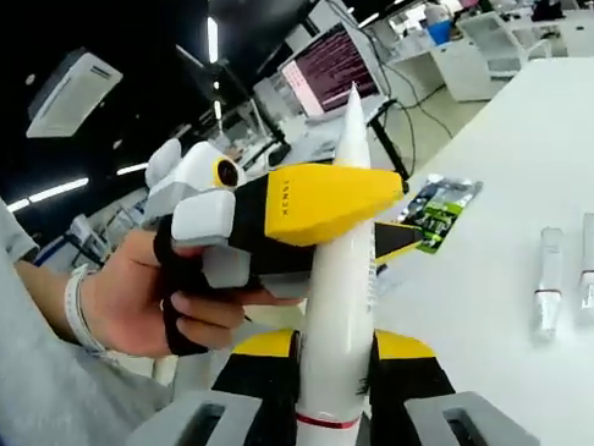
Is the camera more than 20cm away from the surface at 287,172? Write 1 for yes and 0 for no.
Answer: 0
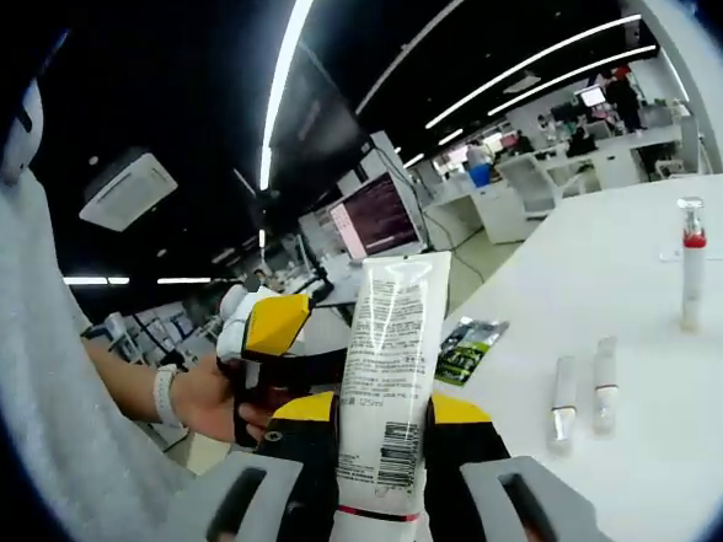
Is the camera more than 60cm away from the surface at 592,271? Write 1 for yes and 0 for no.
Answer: 0
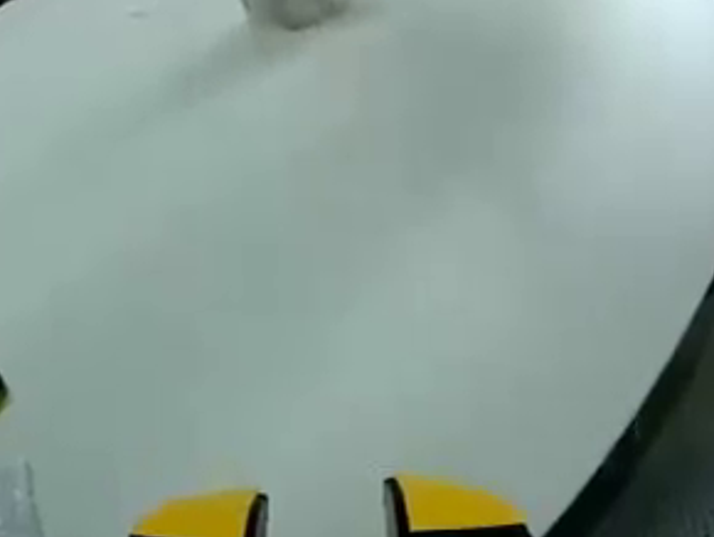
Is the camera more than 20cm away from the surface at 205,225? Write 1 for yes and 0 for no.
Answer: 1
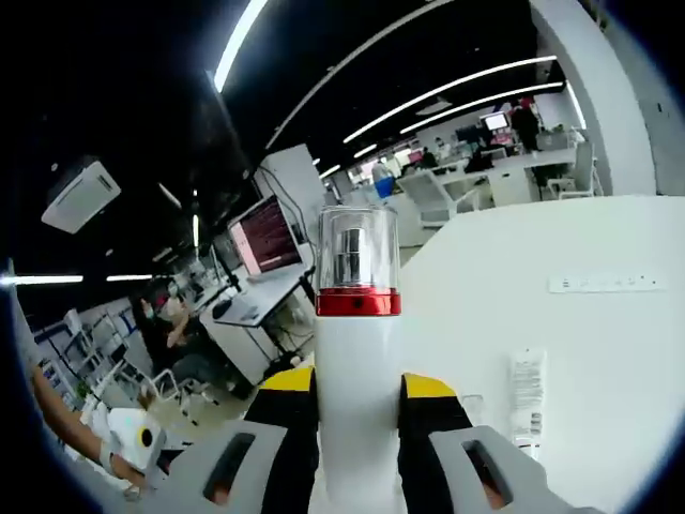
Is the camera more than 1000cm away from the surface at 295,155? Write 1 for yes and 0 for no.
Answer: 0
